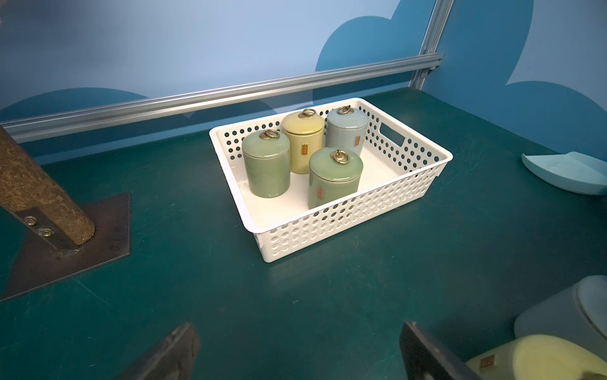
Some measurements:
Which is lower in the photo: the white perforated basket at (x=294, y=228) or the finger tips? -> The finger tips
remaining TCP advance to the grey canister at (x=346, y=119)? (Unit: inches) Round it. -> 14in
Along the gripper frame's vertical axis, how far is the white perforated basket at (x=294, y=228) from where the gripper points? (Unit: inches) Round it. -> 2in down
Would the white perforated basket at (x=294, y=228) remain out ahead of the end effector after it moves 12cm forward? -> Yes
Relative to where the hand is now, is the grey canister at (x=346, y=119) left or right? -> Right
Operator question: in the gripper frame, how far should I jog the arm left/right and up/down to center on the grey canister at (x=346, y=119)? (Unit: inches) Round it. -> 3in right; 2in up
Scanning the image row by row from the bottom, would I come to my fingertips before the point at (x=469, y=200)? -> Yes
